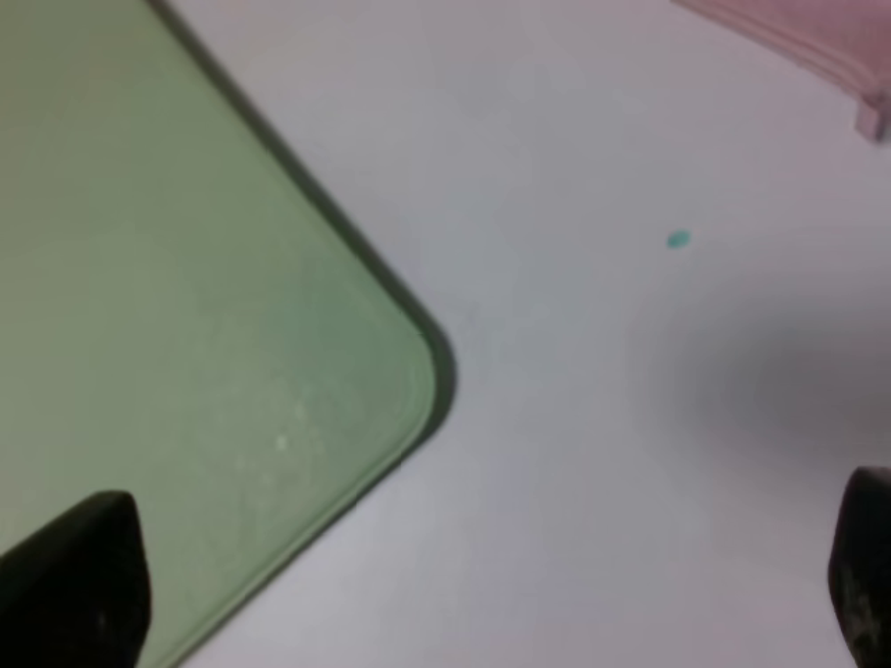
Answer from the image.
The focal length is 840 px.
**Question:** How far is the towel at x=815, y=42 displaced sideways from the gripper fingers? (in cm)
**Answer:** right: 13.0 centimeters

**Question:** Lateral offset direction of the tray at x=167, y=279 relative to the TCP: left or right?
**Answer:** left

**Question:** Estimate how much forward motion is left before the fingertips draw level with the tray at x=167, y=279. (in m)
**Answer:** approximately 0.245 meters

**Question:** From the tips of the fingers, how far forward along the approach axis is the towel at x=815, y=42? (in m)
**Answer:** approximately 0.225 meters

